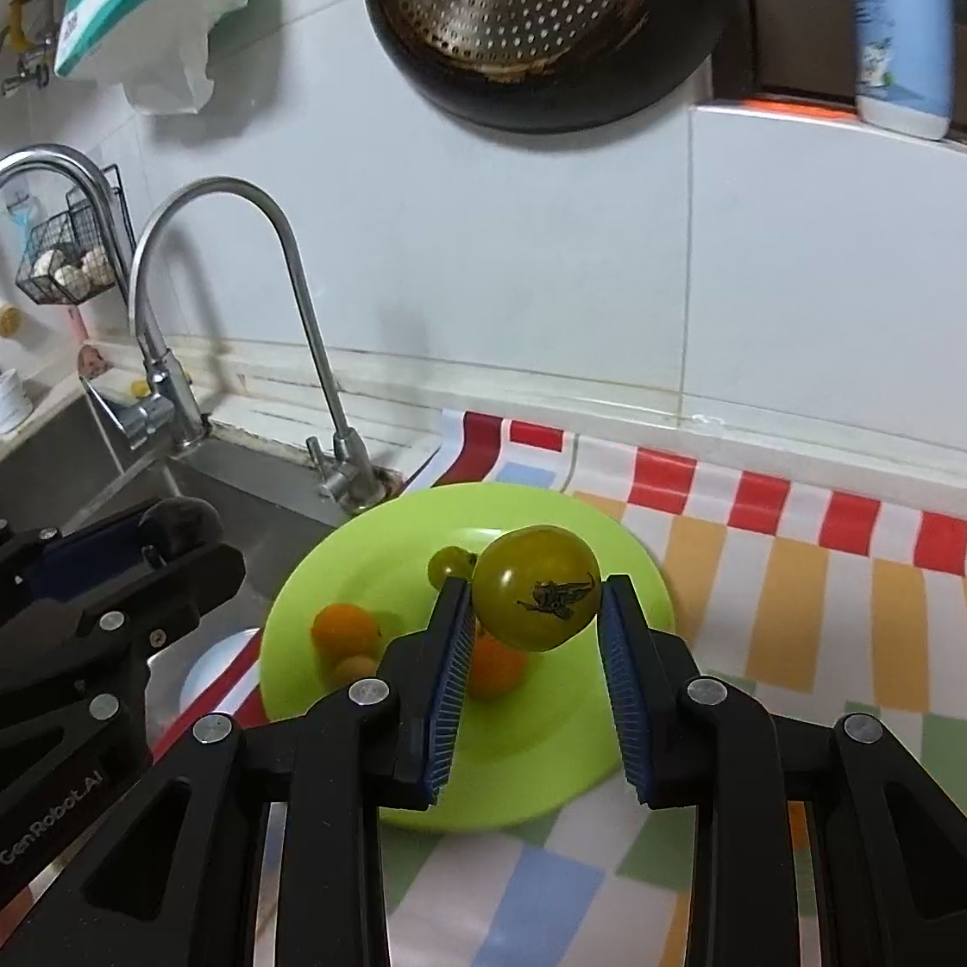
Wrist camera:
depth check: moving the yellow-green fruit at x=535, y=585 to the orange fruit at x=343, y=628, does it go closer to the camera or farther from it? farther
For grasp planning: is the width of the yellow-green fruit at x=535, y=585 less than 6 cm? yes
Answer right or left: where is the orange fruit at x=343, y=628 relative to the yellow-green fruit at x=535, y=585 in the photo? left
